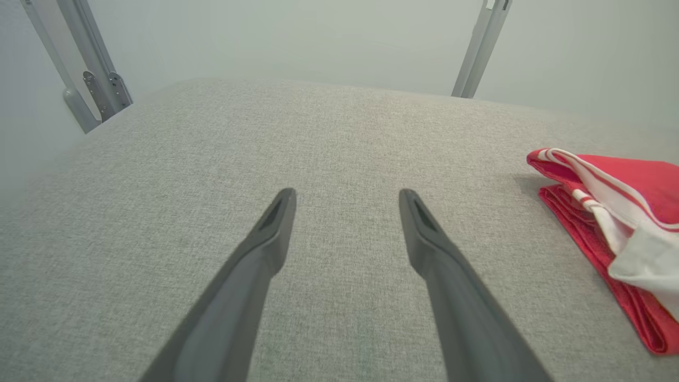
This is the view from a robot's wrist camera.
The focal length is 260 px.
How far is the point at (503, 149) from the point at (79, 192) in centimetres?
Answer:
Somewhere around 39.4 cm.
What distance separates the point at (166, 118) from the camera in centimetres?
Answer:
Depth: 29.0 cm.
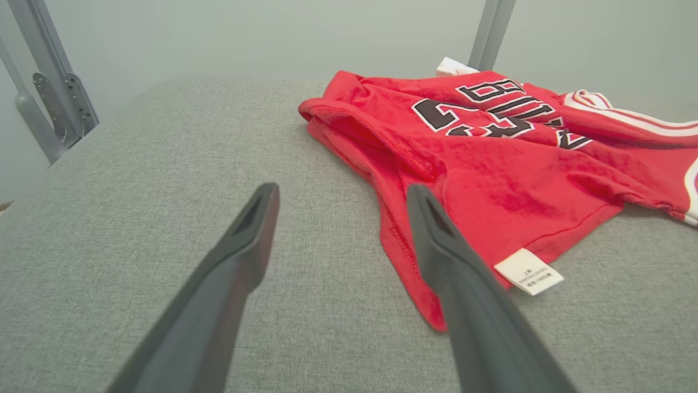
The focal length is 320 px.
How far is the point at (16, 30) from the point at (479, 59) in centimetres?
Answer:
Somewhere around 100.8 cm.
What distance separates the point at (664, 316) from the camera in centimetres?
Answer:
Depth: 20.1 cm.
